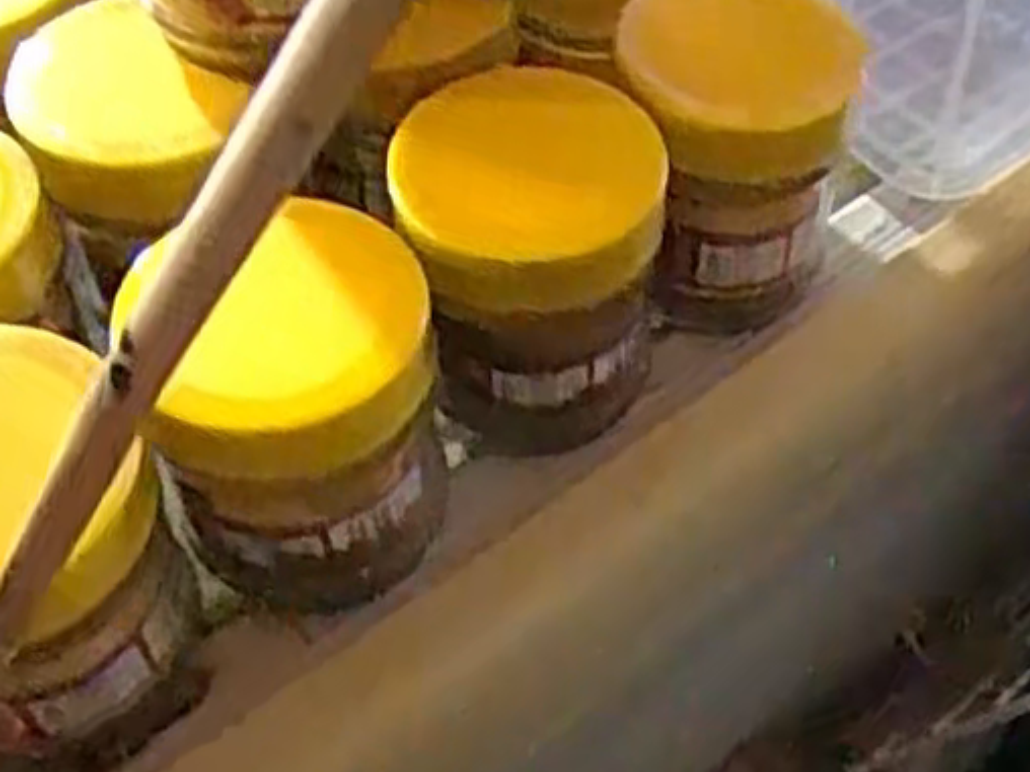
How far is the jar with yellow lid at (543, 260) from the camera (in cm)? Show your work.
Edge pixels: (526, 67), (526, 456)
Real size ≈ 10.3 cm
Apparent size = 456 − 67 = 389 px
Focal length ≈ 1370 px
Depth = focal length × real size / apparent size = 1370 × 10.3 / 389 = 36.3 cm
